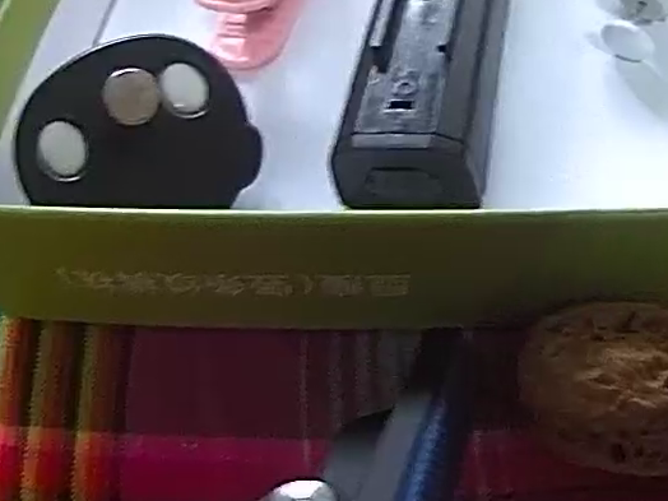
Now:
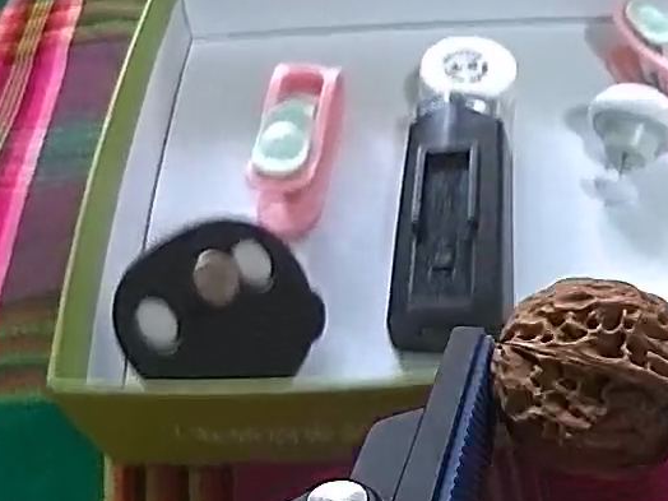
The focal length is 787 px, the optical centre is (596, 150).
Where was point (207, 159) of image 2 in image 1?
out of view
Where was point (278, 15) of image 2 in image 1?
out of view
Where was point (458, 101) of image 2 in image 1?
out of view
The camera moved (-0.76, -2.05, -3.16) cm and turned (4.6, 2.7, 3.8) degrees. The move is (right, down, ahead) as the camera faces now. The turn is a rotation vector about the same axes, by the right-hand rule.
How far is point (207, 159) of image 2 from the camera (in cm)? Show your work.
In image 1: out of view, so can't triangulate
Estimated depth ≈ 19.8 cm
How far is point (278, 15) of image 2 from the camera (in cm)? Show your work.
In image 1: out of view, so can't triangulate
Estimated depth ≈ 23.2 cm
